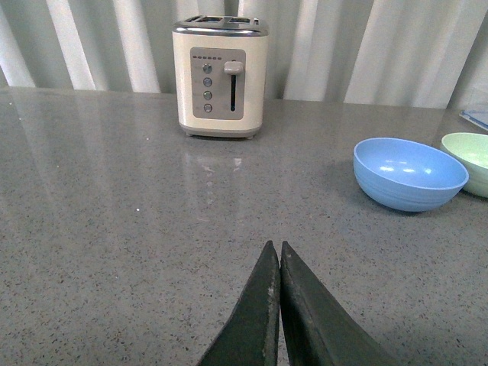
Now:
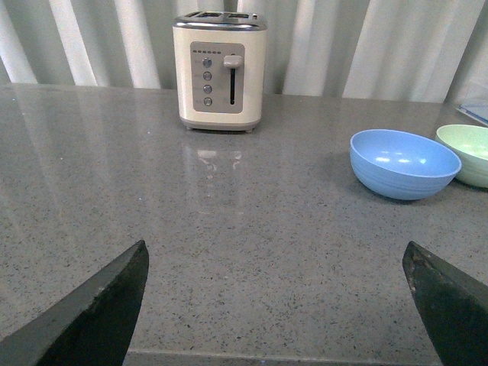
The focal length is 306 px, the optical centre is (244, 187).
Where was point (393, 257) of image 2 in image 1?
[399, 273]
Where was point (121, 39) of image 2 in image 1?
[120, 43]
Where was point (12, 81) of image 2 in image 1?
[10, 84]
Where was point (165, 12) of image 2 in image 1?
[165, 16]
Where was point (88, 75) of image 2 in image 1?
[87, 79]
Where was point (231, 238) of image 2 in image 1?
[231, 252]
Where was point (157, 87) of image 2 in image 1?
[157, 91]
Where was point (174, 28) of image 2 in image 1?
[174, 33]
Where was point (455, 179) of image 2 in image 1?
[461, 190]
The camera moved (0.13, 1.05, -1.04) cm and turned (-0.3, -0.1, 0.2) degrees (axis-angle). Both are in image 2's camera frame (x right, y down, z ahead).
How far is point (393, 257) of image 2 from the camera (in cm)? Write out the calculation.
Match in image 1: (399, 273)
Lens distortion: small
Without the rotation = (399, 273) rotated by (0.3, 0.1, -0.2) degrees = (400, 271)
Disparity in y = 271 - 257 = 14 px
Pixels from centre = 271 - 187 = 84 px
Depth = (focal length * move down - pixels from centre * move ahead) / disparity = (306 * 1.05 - 84 * (-1.04)) / 14 = (321.3 - (-87.36)) / 14 = 408.66 / 14 = 29.2 cm
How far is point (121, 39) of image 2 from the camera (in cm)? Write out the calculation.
Match in image 1: (120, 43)
Lens distortion: small
Without the rotation = (120, 43) rotated by (0.3, 0.1, -0.2) degrees = (120, 42)
Disparity in y = 42 - 39 = 3 px, too small to triangulate
Depth by eye ~ 73.4 cm
